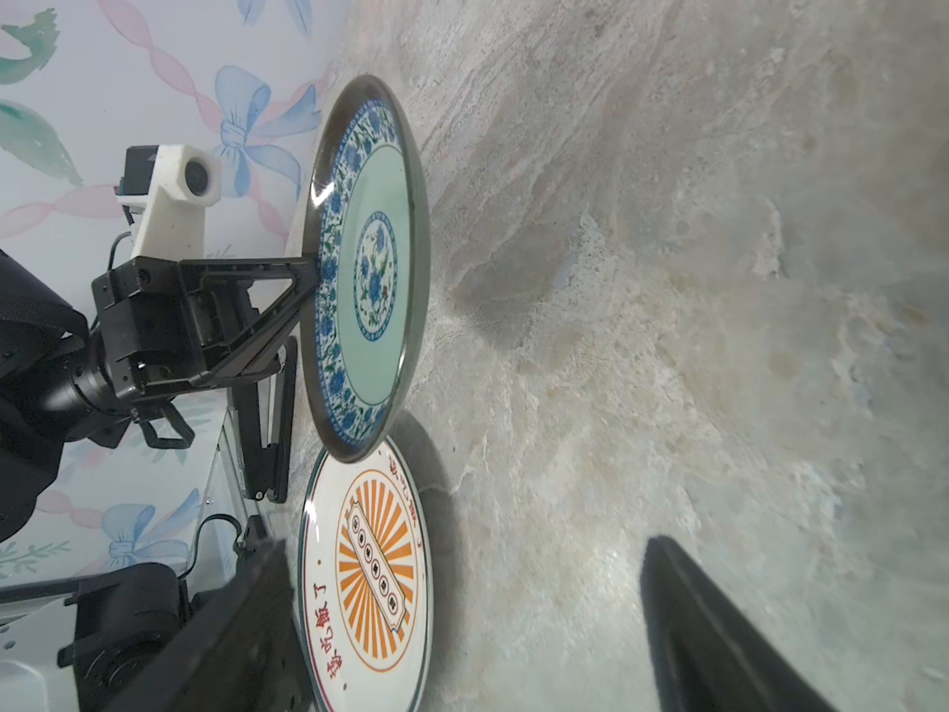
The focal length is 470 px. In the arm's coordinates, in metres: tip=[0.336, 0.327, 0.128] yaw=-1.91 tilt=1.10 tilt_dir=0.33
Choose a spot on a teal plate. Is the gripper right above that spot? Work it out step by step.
Teal plate: pixel (371, 266)
Spot straight below the gripper: (717, 526)
Offset right in the image ≈ -0.097 m
Offset up in the image ≈ 0.097 m
Image right, in the arm's axes = (cos(yaw), sin(yaw)) = (cos(-1.91), sin(-1.91)) = (-0.333, -0.943)
Image up, in the arm's axes = (-sin(yaw), cos(yaw)) = (0.943, -0.333)
Move = offset right × image right + offset up × image up = -0.097 × (-0.333, -0.943) + 0.097 × (0.943, -0.333) = (0.124, 0.059) m
Target = tip + move = (0.336, 0.327) + (0.124, 0.059) = (0.460, 0.386) m
Length of the move = √(0.124² + 0.059²) = 0.137 m
Lined up (within 0.02 m)? 0.137 ≥ 0.02, so no
